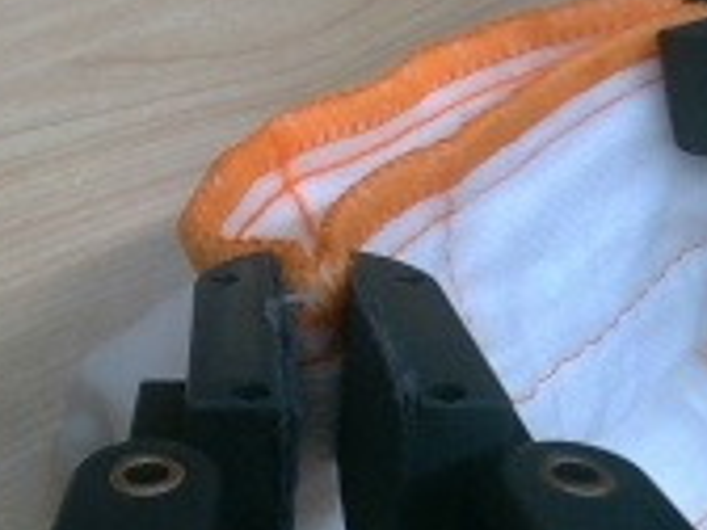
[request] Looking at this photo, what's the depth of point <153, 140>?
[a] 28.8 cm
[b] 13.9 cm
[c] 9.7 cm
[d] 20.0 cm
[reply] d
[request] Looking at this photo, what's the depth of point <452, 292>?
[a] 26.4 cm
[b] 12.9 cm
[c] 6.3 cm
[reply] b
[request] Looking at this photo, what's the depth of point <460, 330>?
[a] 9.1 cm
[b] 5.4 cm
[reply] a
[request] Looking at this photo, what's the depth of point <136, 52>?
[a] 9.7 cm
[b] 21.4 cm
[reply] b
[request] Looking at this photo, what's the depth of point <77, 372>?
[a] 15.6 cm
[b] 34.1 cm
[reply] a
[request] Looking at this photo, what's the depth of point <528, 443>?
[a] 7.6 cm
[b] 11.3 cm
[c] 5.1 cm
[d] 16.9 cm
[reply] a
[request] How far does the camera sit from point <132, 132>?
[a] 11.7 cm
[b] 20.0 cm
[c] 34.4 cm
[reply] b
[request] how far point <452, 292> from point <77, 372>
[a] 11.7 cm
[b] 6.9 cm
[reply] b
